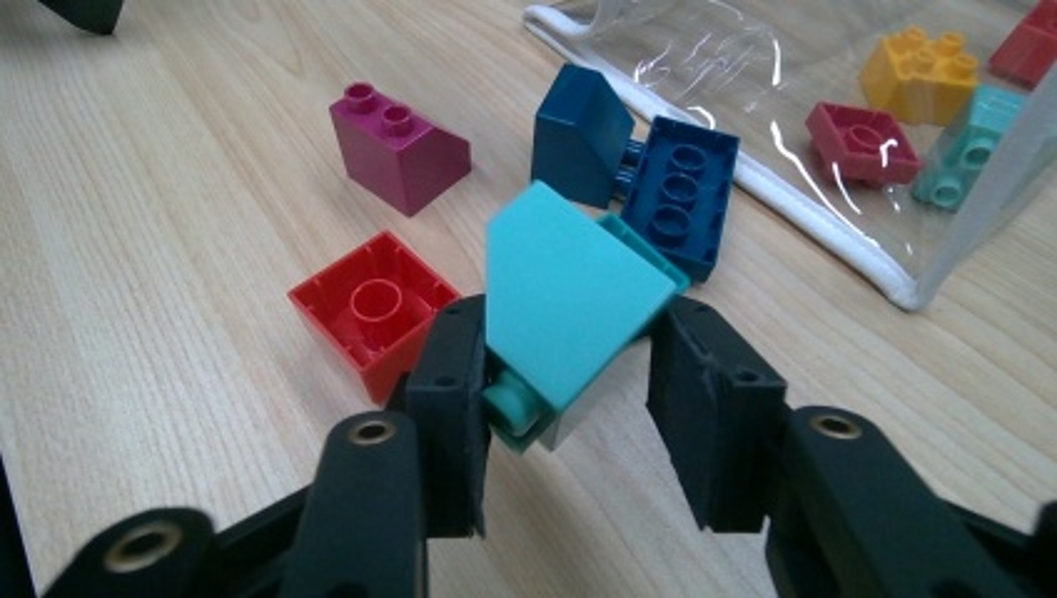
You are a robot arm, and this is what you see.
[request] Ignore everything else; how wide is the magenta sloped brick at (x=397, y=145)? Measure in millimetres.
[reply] My estimate is 44 millimetres.
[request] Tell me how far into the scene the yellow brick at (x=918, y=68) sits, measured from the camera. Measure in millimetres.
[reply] Its depth is about 214 millimetres.
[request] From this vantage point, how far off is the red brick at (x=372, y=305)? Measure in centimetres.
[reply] The red brick at (x=372, y=305) sits about 14.5 centimetres away.
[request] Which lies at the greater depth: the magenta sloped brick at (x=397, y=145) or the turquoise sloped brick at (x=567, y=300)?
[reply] The magenta sloped brick, I'd say.
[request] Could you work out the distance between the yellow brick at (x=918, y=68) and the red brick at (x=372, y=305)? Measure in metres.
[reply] Approximately 0.229 metres.
